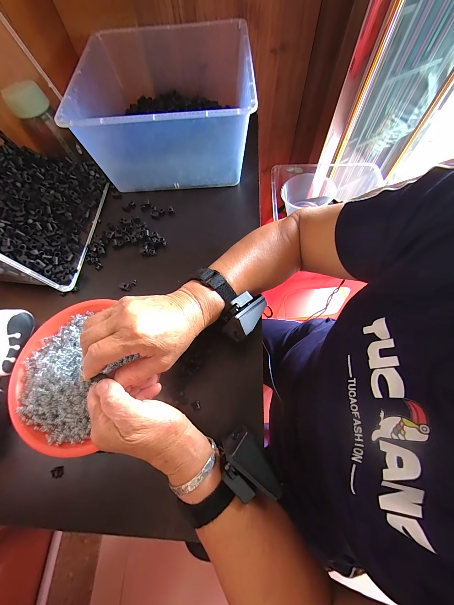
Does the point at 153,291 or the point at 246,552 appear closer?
the point at 246,552

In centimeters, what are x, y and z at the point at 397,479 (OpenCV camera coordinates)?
(13.1, 13.6, 18.4)

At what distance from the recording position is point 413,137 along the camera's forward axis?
83.3cm

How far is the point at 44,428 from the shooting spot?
294 millimetres

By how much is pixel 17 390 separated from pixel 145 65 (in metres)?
0.657

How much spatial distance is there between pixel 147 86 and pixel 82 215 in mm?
350

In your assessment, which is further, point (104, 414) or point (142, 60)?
point (142, 60)

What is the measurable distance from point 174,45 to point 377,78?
0.468 metres

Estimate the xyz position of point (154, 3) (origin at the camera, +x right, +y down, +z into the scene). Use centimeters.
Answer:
(-12.9, -53.2, 42.7)

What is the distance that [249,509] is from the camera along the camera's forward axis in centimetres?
22.1

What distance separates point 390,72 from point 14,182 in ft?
2.755

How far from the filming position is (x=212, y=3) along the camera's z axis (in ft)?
1.465

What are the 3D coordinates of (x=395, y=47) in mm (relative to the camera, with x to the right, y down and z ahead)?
(364, -551, 518)

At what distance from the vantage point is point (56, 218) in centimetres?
43.2

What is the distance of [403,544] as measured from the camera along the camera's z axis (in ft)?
0.531

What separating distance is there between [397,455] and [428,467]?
0.020 metres

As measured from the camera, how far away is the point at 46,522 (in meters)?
0.273

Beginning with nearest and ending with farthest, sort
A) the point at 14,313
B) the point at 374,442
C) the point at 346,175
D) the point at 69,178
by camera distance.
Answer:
the point at 374,442 < the point at 14,313 < the point at 69,178 < the point at 346,175

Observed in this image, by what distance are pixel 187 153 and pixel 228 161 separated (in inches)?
2.84

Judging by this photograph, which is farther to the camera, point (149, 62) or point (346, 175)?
point (346, 175)

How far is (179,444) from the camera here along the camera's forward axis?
8.75 inches

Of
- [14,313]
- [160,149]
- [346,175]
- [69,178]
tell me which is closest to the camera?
[14,313]

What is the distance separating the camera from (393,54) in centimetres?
52.9
